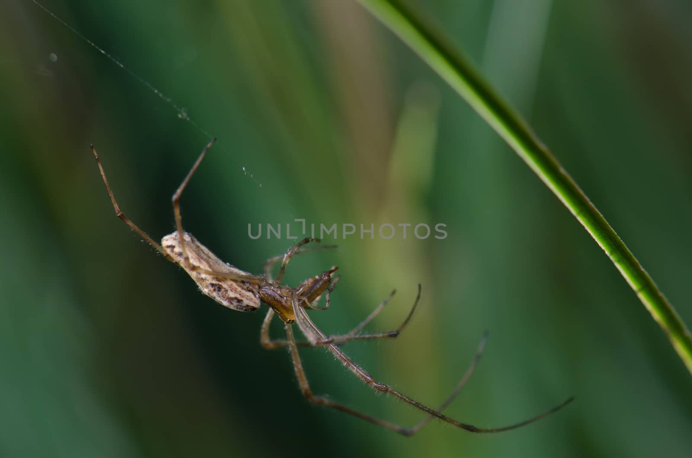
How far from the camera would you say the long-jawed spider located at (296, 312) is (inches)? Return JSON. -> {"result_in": 1.5}
